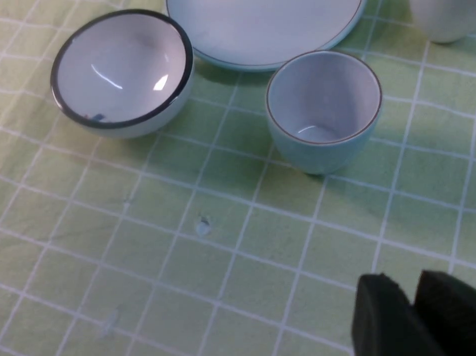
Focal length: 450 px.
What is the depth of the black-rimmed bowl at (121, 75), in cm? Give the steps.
Physical size ≈ 11.4 cm
Edges: (51, 73), (193, 73)
Apparent size = 193 - 51 = 142 px
Depth = focal length · physical size / apparent size = 450 · 11.4 / 142 = 36.1 cm
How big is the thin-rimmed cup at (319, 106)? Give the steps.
Physical size ≈ 8.1 cm
Edges: (291, 164), (346, 54)
Apparent size = √((346 - 291)² + (164 - 54)²) = 123 px
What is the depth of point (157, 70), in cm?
38.0
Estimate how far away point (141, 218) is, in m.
0.357
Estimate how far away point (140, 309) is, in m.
0.329
